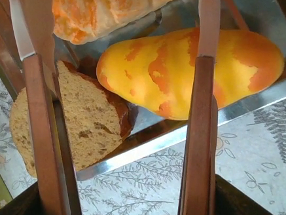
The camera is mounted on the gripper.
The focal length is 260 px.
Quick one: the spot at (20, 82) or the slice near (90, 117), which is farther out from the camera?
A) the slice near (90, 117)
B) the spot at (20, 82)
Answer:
B
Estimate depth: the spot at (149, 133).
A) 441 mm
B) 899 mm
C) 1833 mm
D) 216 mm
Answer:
D
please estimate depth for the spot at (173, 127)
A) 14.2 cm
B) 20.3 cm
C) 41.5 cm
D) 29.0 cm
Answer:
B
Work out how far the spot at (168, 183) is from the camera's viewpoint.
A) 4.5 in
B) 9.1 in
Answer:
B
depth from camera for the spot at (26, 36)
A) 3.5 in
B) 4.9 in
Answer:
A
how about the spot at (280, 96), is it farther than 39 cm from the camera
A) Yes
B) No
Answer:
B
